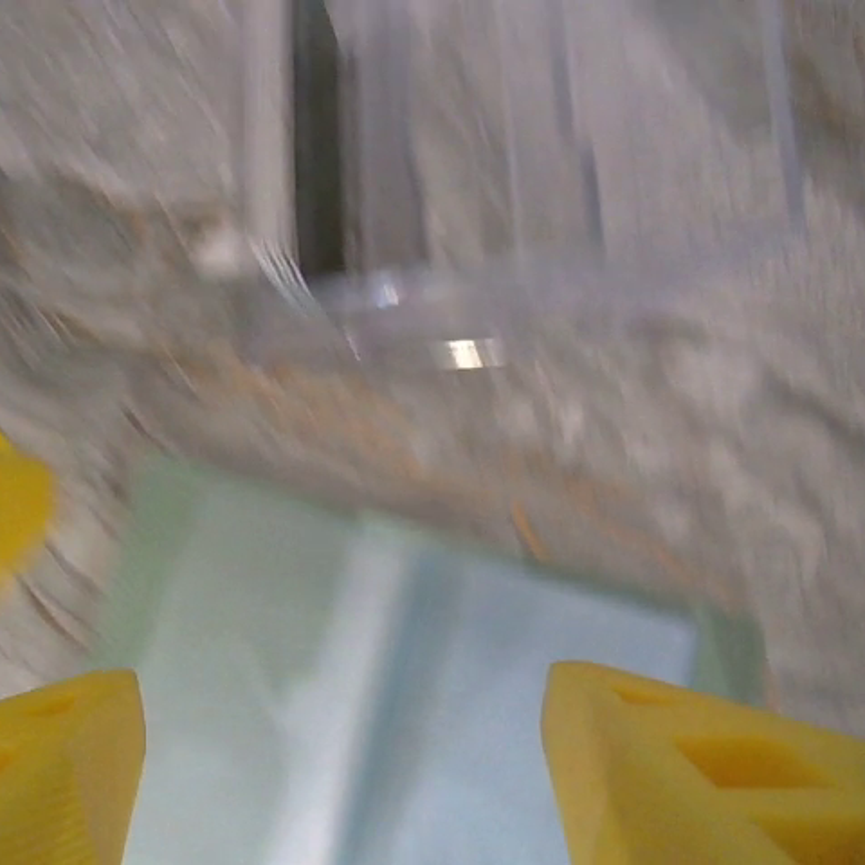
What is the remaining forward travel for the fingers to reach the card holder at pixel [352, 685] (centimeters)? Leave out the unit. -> 6.6
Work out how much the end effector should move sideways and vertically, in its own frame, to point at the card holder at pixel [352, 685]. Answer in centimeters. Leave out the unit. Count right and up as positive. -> 0.3, -6.4
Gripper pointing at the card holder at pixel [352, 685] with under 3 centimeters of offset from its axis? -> Nope
